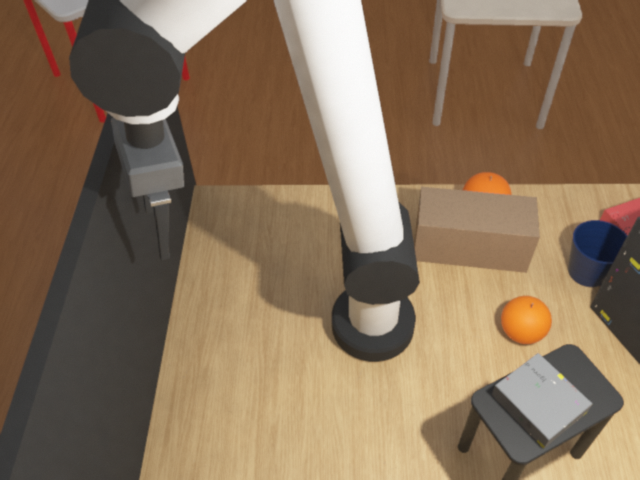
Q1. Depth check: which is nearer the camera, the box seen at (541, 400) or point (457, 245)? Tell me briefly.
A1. Should be the box seen at (541, 400).

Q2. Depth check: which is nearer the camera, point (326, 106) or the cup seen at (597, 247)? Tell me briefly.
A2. Should be point (326, 106).

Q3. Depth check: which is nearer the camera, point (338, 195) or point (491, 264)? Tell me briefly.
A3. Should be point (338, 195).

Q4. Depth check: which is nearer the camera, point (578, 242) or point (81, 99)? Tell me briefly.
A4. Should be point (578, 242).

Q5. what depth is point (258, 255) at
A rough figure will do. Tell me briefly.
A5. Roughly 112 centimeters from the viewpoint.

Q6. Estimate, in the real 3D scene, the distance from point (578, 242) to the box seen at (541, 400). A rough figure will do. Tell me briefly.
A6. Straight line: 40 centimeters.

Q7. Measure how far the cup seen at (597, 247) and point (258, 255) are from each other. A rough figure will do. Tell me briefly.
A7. 56 centimeters or so.

